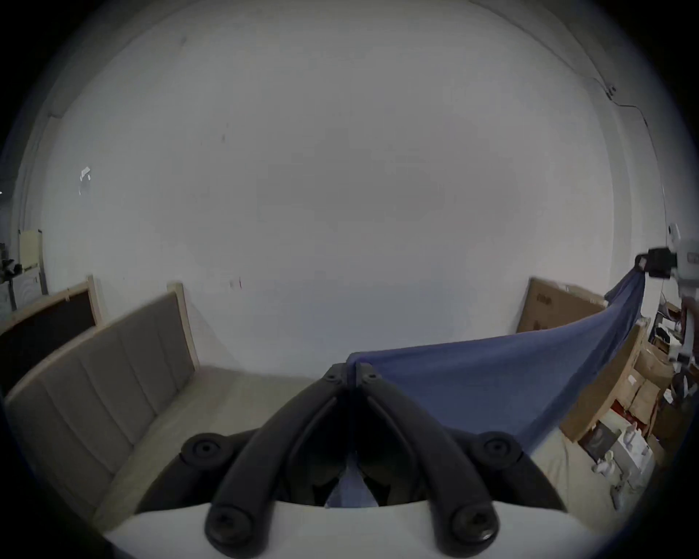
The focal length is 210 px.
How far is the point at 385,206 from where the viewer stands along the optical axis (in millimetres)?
651

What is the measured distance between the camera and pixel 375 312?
0.748 m

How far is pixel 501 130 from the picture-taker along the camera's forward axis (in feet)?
1.844

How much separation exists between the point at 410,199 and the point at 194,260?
0.834 m

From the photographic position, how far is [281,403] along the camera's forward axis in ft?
1.943

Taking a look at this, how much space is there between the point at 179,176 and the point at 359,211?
0.731 metres

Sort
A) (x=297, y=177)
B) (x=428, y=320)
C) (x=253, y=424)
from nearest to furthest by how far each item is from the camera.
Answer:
(x=253, y=424), (x=297, y=177), (x=428, y=320)

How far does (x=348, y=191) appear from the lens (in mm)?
633

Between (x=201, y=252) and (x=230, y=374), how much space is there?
49.0 cm

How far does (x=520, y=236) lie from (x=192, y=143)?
1.413 metres

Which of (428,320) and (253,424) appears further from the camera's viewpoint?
(428,320)

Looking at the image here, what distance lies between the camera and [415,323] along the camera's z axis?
77.0 cm

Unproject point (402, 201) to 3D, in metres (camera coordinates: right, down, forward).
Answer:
(0.177, -0.265, 0.648)

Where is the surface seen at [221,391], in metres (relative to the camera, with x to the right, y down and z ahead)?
(-0.462, 0.400, 0.587)

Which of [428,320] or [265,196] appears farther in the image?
[428,320]

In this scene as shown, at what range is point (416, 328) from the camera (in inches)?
30.54

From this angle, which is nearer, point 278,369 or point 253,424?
point 253,424

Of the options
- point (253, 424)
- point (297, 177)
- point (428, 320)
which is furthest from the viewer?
point (428, 320)

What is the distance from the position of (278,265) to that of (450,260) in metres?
0.623

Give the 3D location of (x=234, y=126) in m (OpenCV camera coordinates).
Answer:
(-0.419, -0.560, 0.540)

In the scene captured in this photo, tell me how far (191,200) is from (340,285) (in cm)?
66.4

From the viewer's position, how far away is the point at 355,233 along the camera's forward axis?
0.671 meters

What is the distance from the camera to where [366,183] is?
24.73 inches
